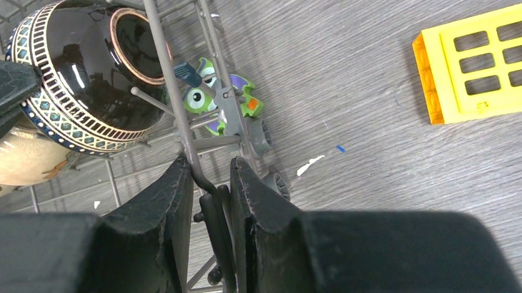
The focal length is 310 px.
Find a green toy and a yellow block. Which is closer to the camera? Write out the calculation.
Green toy: pixel (200, 104), depth ≈ 27.6 cm
Yellow block: pixel (456, 104), depth ≈ 19.3 cm
Depths: 19.3 < 27.6
Closer to the camera: yellow block
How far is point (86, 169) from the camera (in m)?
0.346
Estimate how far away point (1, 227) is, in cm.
3.3
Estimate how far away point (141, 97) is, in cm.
19.0
